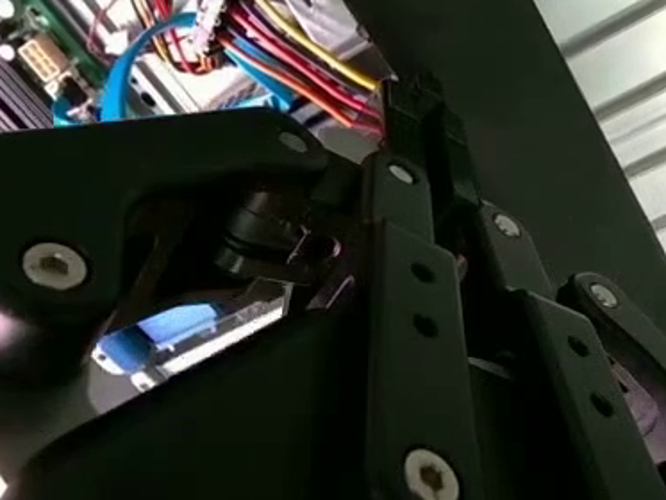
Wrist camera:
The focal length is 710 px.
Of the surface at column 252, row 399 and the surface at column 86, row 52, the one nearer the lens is the surface at column 252, row 399.
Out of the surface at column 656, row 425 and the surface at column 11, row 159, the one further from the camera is the surface at column 656, row 425.
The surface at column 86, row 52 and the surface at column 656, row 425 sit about 31.2 centimetres from each other.
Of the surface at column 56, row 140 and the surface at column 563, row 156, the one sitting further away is the surface at column 563, row 156.
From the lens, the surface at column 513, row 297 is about 10.0 centimetres away.
